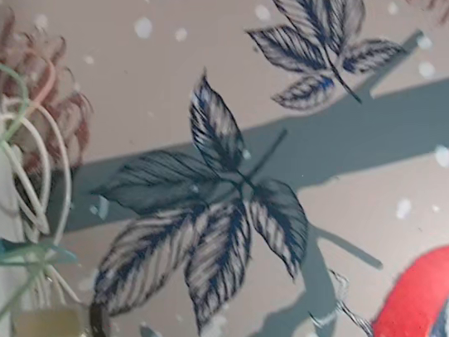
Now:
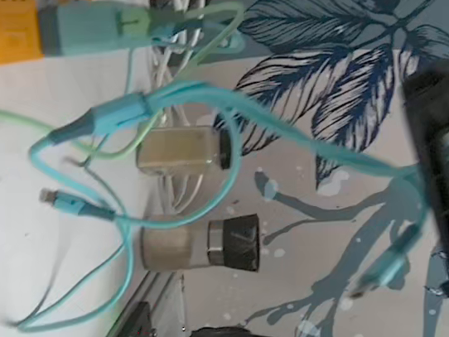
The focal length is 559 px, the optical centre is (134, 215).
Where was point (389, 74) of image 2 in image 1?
[245, 225]
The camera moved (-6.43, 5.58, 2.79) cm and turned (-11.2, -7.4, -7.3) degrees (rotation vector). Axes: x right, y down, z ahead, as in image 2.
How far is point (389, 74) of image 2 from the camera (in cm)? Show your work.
Match in image 1: (245, 225)
Lens distortion: small, but non-square pixels can throw off triangulation
Depth by eye ≈ 69.0 cm
